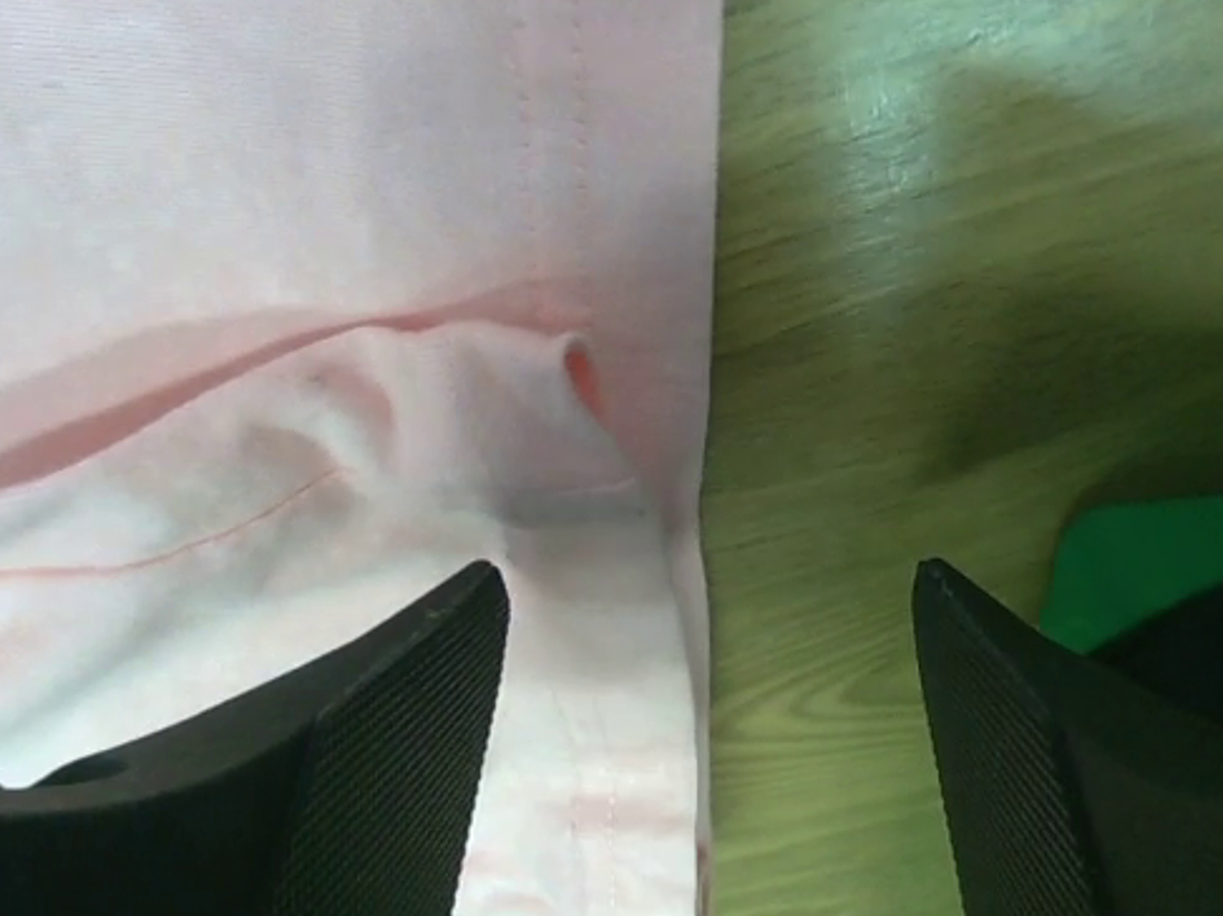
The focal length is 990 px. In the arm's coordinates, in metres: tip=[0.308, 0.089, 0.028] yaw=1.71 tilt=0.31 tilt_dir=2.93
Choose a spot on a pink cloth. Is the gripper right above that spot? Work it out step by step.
Pink cloth: at (325, 134)
Spot straight below the gripper: (696, 521)
Offset right in the image ≈ -0.043 m
Offset up in the image ≈ 0.066 m
Image right, in the arm's axes = (cos(yaw), sin(yaw)) = (cos(1.71), sin(1.71)) = (-0.139, 0.990)
Image up, in the arm's axes = (-sin(yaw), cos(yaw)) = (-0.990, -0.139)
Move = offset right · image right + offset up · image up = -0.043 · (-0.139, 0.990) + 0.066 · (-0.990, -0.139) = (-0.059, -0.052) m
Goal = tip + move = (0.308, 0.089) + (-0.059, -0.052) = (0.249, 0.037) m
Length of the move = √((-0.059)² + (-0.052)²) = 0.079 m
Lined up (within 0.02 m)? 0.079 ≥ 0.02, so no
